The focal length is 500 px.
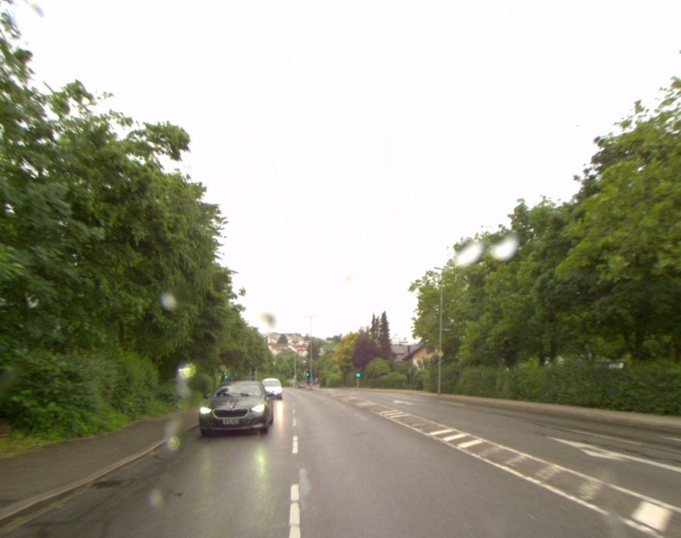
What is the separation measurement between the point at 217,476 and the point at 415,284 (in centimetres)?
4087

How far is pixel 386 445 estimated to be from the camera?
1134 cm

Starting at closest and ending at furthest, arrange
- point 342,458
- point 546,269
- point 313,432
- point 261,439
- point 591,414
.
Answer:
1. point 342,458
2. point 261,439
3. point 313,432
4. point 591,414
5. point 546,269

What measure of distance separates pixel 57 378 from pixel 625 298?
58.3ft

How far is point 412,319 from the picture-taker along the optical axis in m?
47.5

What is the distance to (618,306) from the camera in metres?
17.9

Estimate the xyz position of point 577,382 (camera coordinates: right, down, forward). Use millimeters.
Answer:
(10949, 5253, 22814)

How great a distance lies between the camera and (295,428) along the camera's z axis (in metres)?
15.1

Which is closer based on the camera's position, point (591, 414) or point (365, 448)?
point (365, 448)

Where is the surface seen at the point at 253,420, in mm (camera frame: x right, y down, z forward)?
(-2336, 4048, 12941)

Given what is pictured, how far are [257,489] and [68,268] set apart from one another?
8.06 metres

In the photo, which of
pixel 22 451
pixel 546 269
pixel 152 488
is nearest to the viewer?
pixel 152 488

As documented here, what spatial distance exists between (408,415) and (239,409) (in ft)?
27.1

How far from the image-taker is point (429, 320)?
4624 centimetres

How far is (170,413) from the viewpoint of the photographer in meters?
20.2

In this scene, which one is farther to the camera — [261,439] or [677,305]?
[677,305]

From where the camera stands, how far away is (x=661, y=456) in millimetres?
9687

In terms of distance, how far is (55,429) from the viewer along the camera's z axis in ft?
37.2

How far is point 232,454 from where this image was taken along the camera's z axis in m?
10.4

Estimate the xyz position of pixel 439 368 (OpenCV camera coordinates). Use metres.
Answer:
(9.06, 9.18, 45.64)

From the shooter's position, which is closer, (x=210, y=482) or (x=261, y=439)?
(x=210, y=482)

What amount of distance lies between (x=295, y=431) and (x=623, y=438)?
9.00m

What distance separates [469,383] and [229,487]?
31922mm
